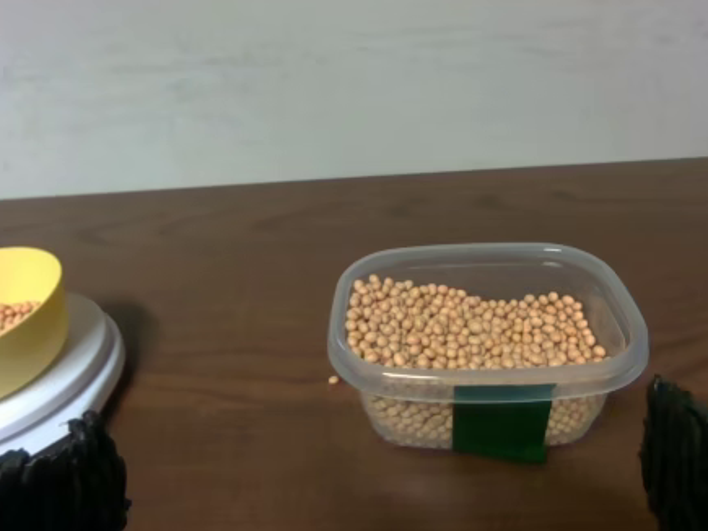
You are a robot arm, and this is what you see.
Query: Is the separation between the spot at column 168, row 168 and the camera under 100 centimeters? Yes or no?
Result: Yes
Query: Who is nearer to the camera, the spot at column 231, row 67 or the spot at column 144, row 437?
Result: Between the spot at column 231, row 67 and the spot at column 144, row 437, the one more in the foreground is the spot at column 144, row 437.
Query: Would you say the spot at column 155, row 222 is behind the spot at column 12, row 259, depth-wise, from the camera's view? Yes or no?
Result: Yes
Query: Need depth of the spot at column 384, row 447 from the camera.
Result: In camera coordinates, the spot at column 384, row 447 has a depth of 30.1 centimeters.
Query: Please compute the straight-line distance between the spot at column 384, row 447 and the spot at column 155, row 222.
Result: The distance of the spot at column 384, row 447 from the spot at column 155, row 222 is about 38.7 centimeters.
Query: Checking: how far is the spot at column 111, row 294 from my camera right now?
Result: The distance between the lens and the spot at column 111, row 294 is 46.0 centimeters.
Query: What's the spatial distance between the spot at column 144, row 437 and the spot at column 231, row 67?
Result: The estimated distance from the spot at column 231, row 67 to the spot at column 144, row 437 is 39.6 centimeters.
